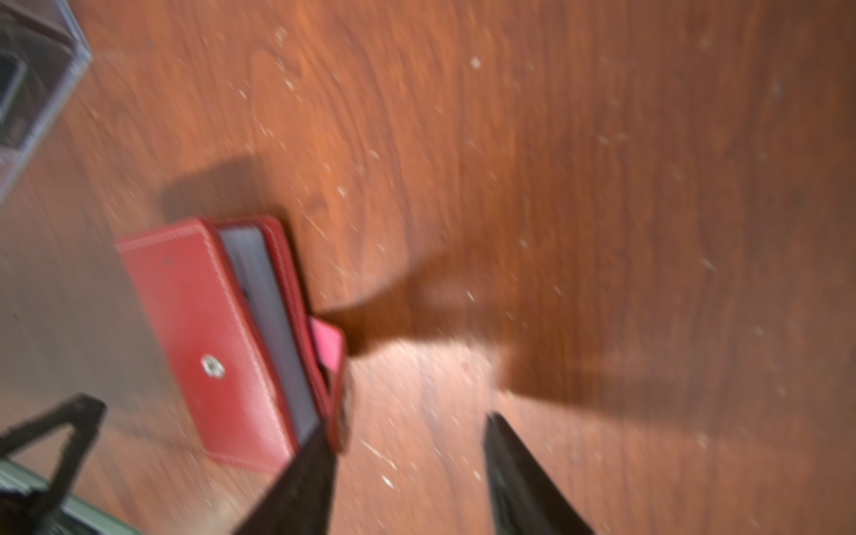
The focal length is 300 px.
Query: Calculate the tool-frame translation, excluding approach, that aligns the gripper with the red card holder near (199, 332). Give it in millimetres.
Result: left 82 mm and up 10 mm
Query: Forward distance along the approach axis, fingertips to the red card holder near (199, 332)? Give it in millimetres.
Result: approximately 33 mm
